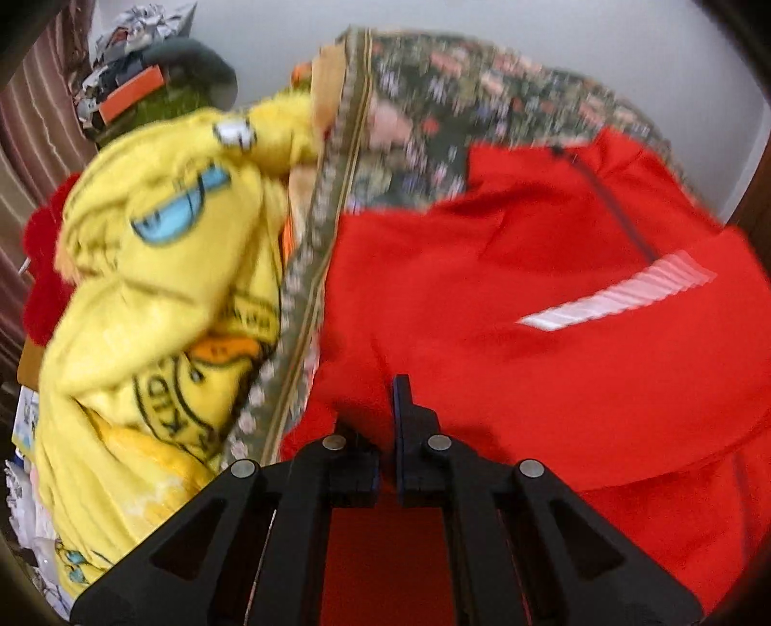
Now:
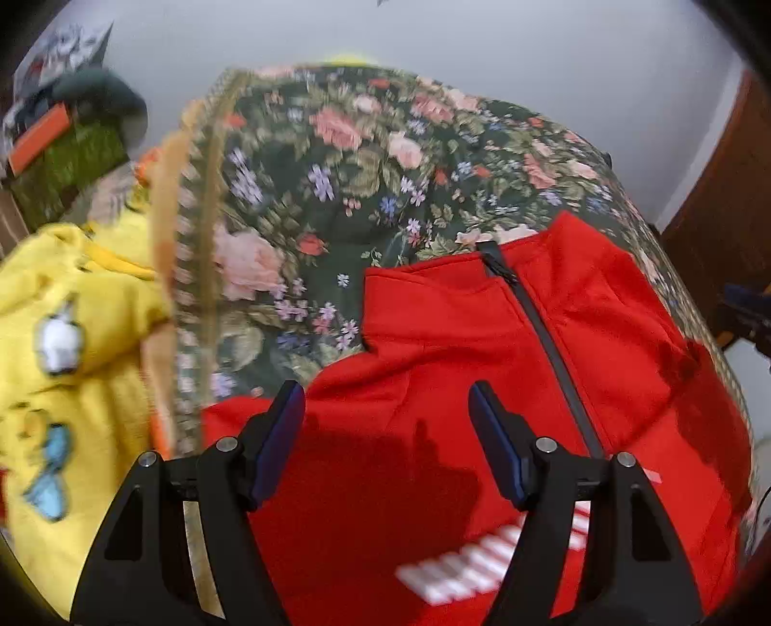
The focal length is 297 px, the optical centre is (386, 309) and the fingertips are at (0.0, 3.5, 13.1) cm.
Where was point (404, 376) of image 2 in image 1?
[501, 208]
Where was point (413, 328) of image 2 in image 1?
[506, 176]
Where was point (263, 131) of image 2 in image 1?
[395, 57]
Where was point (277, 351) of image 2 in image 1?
[402, 189]
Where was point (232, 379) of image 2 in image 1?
[365, 202]
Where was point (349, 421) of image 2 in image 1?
[461, 229]
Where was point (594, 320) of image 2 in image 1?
[632, 185]
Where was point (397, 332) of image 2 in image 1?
[494, 181]
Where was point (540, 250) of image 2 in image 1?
[592, 146]
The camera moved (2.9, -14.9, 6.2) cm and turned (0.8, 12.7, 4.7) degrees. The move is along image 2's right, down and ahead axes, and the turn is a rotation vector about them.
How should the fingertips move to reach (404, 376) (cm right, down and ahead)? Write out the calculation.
Same point in image 1: (501, 208)
Lens distortion: too large to triangulate
Depth ≈ 21.5 cm
Right of the camera = (x − centre x) × depth ÷ focal length = (404 − 386) × 21.5 ÷ 297 = 1.3 cm
Down from the camera = (y − centre y) × depth ÷ focal length = (376 − 309) × 21.5 ÷ 297 = 4.9 cm
Offset = (right, down, depth) − fingertips = (1.3, 4.9, 21.5) − (0.0, 3.5, 13.1) = (1.3, 1.4, 8.4) cm
Is that point where the fingertips would close? no
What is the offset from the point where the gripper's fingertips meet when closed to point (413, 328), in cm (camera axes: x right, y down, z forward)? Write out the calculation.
Same point in image 1: (506, 176)
Lens distortion: too large to triangulate
Depth ≈ 21.2 cm
Right of the camera = (x − centre x) × depth ÷ focal length = (413 − 386) × 21.2 ÷ 297 = 1.9 cm
Down from the camera = (y − centre y) × depth ÷ focal length = (328 − 309) × 21.2 ÷ 297 = 1.4 cm
Offset = (right, down, depth) − fingertips = (1.9, 1.4, 21.2) − (0.0, 3.5, 13.1) = (1.9, -2.1, 8.1) cm
Is that point where the fingertips would close? no
